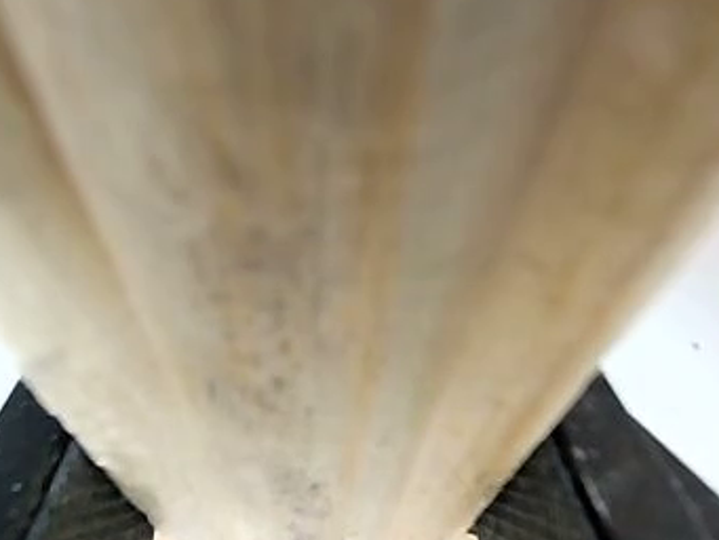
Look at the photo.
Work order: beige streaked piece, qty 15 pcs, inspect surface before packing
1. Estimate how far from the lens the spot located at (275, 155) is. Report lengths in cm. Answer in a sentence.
The range from the camera to the spot located at (275, 155) is 4.1 cm.
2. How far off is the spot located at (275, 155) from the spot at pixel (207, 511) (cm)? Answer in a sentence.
The estimated distance from the spot located at (275, 155) to the spot at pixel (207, 511) is 4.6 cm.
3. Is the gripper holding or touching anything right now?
It looks like the big streaked piece is between the dark fingers, but the contact points are hidden.
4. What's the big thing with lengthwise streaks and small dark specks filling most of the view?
a pale, wood-like piece
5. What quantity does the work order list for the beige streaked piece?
15 pcs
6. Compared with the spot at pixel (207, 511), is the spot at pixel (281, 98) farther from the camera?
no
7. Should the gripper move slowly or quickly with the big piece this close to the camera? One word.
Slowly
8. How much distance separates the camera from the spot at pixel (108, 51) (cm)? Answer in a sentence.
Along the camera's viewing axis, the spot at pixel (108, 51) is 3.7 cm out.
